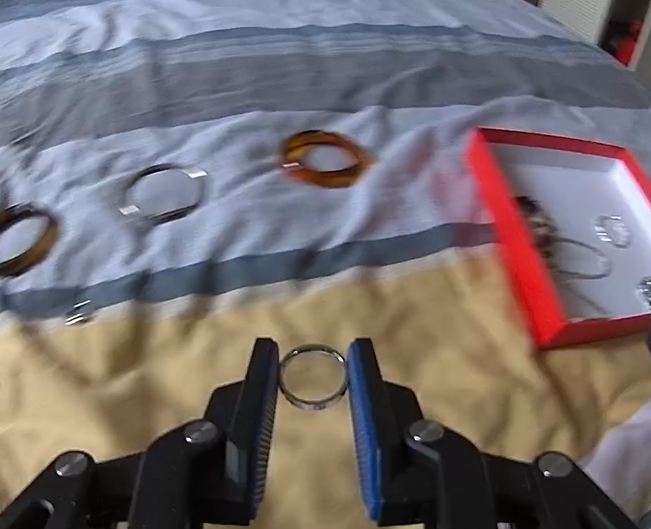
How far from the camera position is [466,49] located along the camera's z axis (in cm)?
57.1

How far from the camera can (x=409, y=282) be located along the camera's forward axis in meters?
0.29

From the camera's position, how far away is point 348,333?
0.26m

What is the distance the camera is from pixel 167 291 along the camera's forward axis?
0.872ft

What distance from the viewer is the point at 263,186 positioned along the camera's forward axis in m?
0.34

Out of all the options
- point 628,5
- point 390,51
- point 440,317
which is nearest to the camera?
point 440,317

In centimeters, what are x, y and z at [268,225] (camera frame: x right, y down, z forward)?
(-4.1, -2.8, 30.7)

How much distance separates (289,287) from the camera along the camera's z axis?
27.7 cm

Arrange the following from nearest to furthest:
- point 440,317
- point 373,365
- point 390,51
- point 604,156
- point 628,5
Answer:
1. point 373,365
2. point 440,317
3. point 604,156
4. point 390,51
5. point 628,5

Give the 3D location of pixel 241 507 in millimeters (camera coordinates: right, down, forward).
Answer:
(-15, 45, 69)

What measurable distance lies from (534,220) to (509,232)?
0.06 meters

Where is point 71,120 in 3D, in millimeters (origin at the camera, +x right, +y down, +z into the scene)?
(-273, -151, 382)

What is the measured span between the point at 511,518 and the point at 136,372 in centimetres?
21.6

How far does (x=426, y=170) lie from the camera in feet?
1.22

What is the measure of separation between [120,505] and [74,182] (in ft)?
1.09

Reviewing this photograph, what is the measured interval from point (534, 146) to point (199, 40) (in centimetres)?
45.9

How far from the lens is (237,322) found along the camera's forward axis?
0.26 metres

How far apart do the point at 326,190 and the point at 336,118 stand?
0.11m

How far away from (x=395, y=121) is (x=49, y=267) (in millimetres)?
349

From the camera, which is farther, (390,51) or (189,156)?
(390,51)

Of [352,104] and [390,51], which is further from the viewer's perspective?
[390,51]

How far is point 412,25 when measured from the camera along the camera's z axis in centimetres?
62.4

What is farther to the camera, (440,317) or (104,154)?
(104,154)
